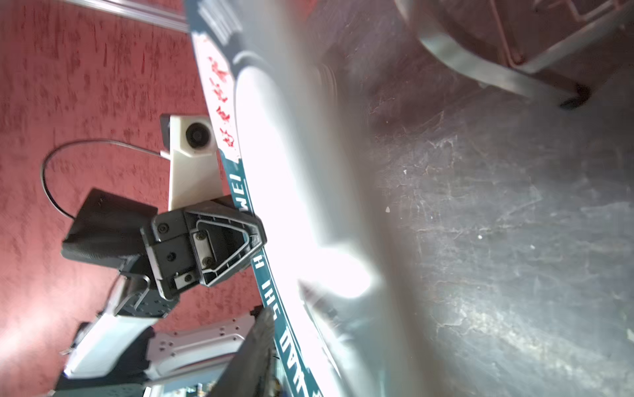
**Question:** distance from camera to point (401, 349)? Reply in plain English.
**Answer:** The range from the camera to point (401, 349) is 19.2 centimetres.

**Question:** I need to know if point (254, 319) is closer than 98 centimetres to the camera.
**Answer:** Yep.

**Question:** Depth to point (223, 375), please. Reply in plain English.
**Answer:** From where the picture was taken, point (223, 375) is about 6.2 centimetres away.

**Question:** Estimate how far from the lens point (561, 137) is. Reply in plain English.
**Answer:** From the viewpoint of this photo, point (561, 137) is 16.3 centimetres away.

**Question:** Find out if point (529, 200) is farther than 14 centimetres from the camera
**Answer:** Yep.

